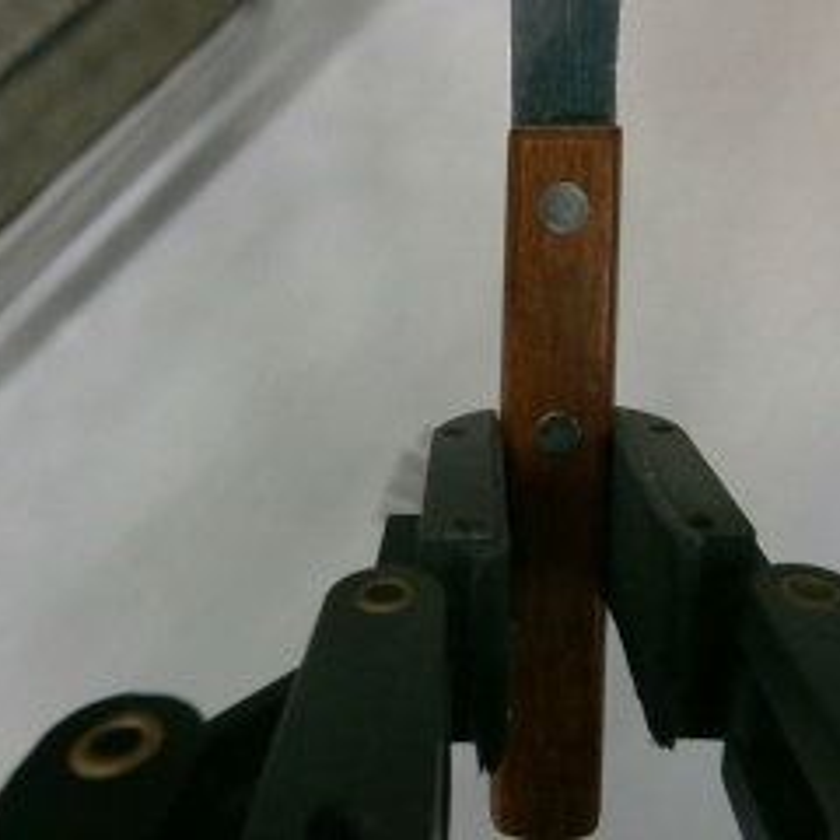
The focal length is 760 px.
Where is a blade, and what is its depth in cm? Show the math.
Location: (554, 64)
Endpoints: (512, 63), (614, 63)
Size in pixels = 614 - 512 = 102 px
Real size: about 1.0 cm
Distance from the camera = focal length * real size / size in pixels = 760 * 1.0 / 102 = 7.5 cm
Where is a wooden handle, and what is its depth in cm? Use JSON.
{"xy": [558, 260], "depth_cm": 8.1}
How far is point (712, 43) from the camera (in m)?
0.184
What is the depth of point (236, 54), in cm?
18.3
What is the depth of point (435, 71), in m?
0.183
